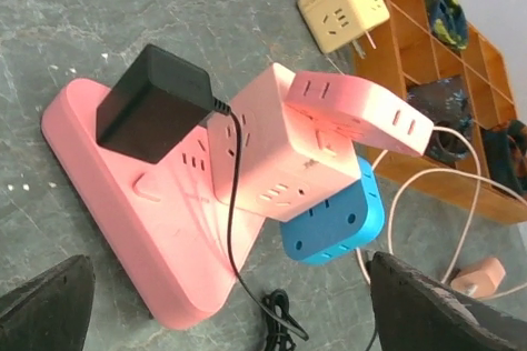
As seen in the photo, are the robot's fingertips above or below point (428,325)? Above.
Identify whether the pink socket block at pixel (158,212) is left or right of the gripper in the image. Left.
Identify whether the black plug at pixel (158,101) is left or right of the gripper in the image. Left.
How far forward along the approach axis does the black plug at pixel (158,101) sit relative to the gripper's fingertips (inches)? Roughly 3.3 in.
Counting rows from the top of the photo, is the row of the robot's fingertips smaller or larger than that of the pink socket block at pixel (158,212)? Larger.
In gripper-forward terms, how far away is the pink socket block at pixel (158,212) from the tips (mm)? Roughly 66 mm.
